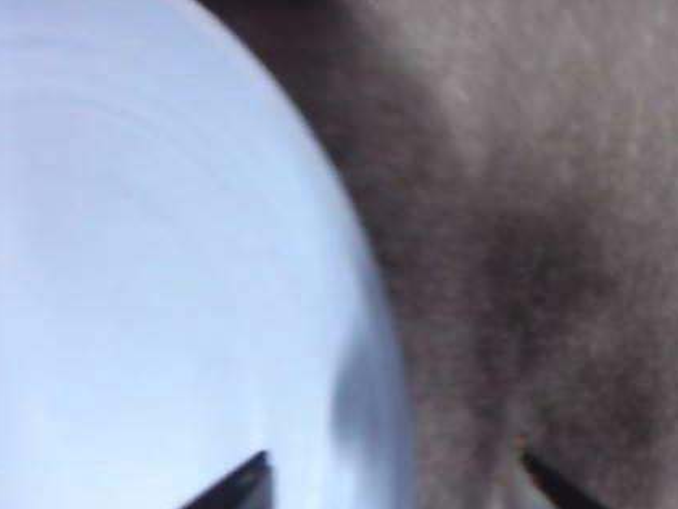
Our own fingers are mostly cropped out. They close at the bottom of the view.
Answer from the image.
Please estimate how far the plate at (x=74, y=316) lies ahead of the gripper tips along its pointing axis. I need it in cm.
Around 5 cm.
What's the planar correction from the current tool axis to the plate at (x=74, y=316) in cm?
Left by 7 cm, then up by 1 cm.
